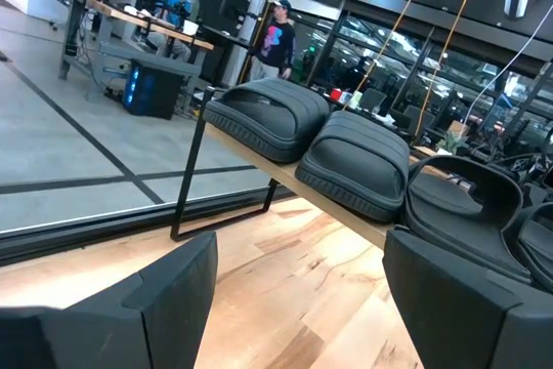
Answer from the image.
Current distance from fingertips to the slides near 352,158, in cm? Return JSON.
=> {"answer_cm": 17.4}
